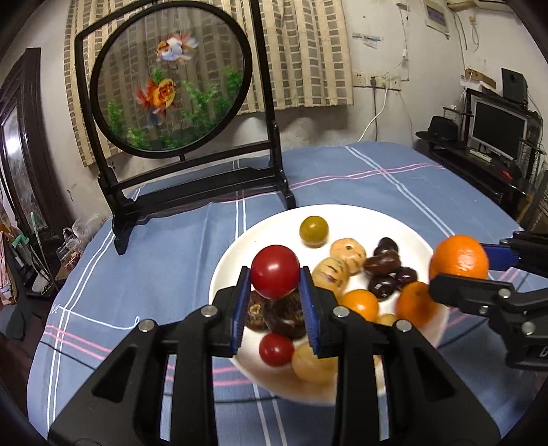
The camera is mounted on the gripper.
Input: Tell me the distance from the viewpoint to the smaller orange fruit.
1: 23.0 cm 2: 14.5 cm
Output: 2
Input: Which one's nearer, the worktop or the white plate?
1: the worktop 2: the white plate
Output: 2
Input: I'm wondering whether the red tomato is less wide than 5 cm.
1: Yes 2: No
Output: 1
